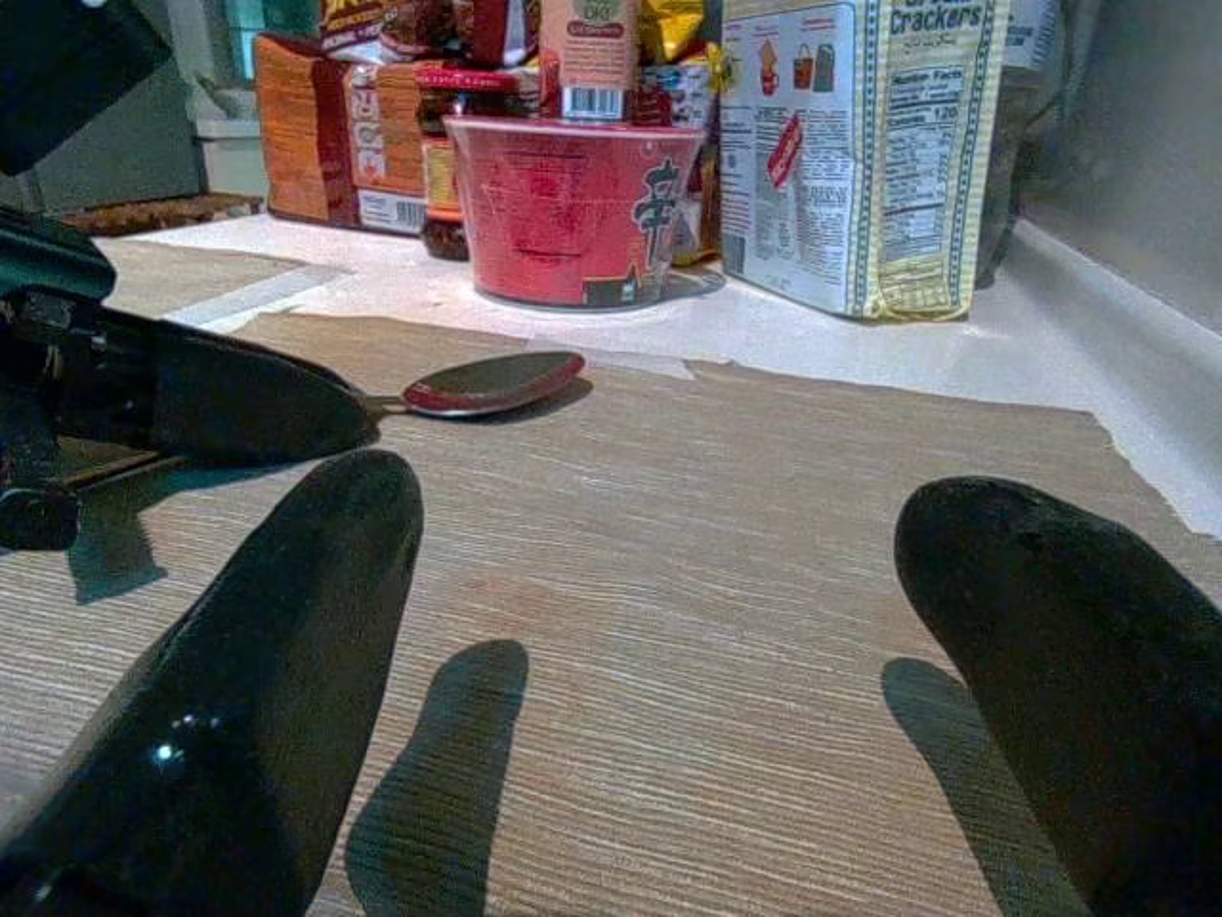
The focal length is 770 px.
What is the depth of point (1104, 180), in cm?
37.7
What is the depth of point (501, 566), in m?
0.164
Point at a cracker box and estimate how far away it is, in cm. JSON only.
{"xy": [883, 144], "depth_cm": 34.6}
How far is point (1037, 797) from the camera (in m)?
0.079
